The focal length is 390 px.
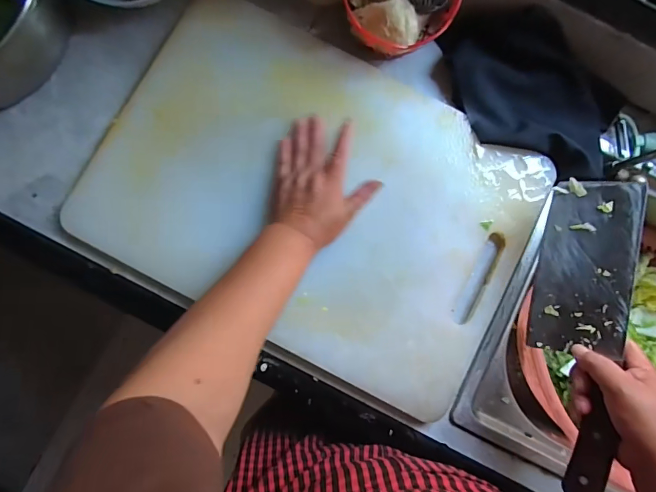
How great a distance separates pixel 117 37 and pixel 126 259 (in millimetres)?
271

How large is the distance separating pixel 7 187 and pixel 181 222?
207 mm

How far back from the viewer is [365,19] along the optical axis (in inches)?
16.89

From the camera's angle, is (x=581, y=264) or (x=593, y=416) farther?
(x=581, y=264)

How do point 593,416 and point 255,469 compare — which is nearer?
point 593,416

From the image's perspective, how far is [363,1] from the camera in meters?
0.440

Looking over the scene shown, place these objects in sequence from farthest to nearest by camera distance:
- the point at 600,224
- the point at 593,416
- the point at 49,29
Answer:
the point at 49,29 → the point at 600,224 → the point at 593,416

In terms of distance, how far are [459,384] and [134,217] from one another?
1.418 ft

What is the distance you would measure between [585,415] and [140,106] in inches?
22.55

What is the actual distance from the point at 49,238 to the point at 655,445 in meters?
0.626

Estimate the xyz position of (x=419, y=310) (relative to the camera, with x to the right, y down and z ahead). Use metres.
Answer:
(0.108, 0.074, 0.455)

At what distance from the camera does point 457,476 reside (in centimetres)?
35.5

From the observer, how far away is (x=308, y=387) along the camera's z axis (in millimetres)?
467

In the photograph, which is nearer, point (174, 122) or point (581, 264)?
point (581, 264)

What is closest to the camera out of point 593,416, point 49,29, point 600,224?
point 593,416

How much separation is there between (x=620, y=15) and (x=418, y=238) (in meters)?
0.331

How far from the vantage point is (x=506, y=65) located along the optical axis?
46.0 cm

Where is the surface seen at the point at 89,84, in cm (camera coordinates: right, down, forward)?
(-29.2, -19.9, 48.0)

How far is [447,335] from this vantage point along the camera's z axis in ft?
1.509

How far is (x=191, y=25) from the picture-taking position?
0.473 meters

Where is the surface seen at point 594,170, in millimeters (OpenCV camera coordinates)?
(319, -90, 451)

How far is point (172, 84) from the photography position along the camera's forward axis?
0.467 m

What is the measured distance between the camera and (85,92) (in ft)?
1.576
